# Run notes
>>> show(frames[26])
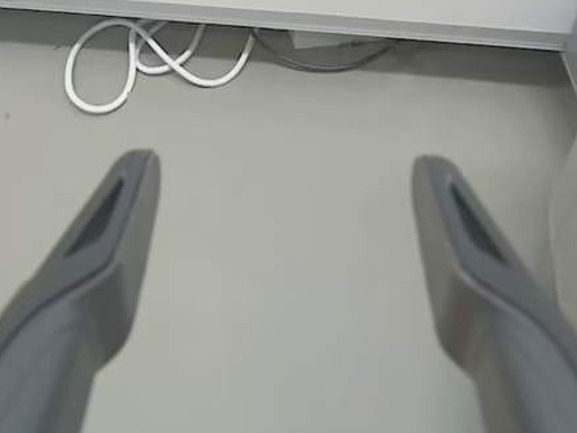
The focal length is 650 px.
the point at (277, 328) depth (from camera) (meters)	0.50
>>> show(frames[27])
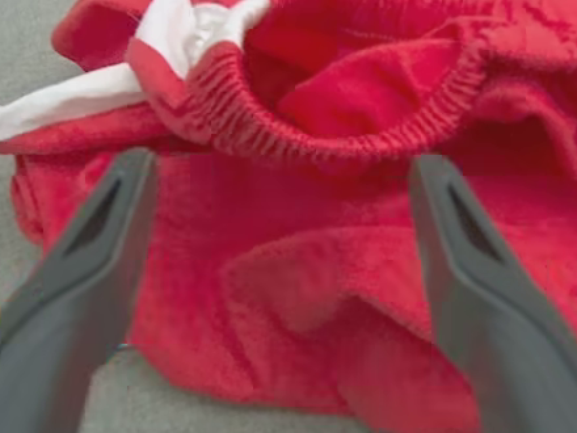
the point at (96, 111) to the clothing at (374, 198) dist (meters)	0.10
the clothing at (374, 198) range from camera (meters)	0.16
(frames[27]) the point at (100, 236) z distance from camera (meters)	0.09
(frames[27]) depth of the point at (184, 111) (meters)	0.16
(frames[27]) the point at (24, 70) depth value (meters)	0.31
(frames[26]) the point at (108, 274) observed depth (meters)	0.08
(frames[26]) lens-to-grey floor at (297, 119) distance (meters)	0.64
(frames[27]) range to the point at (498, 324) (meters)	0.08
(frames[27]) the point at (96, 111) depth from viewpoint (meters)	0.20
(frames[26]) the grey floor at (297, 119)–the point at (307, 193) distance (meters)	0.10
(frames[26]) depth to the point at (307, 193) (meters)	0.58
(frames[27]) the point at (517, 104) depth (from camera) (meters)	0.14
